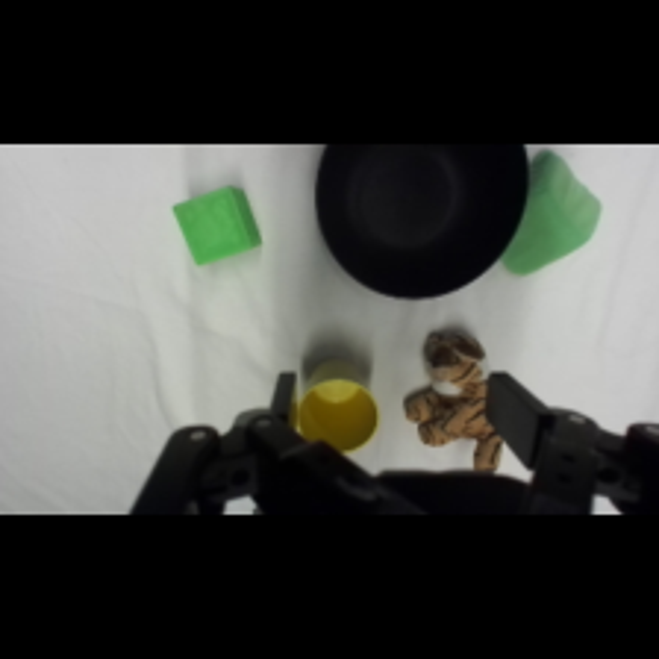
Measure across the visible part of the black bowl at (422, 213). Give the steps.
Actual size ≈ 16.8 cm
Edges: (319, 222), (519, 222)
Size in pixels = 519 - 319 = 200 px
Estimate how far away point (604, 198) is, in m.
0.354
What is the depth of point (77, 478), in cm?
46.2
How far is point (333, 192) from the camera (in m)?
0.325
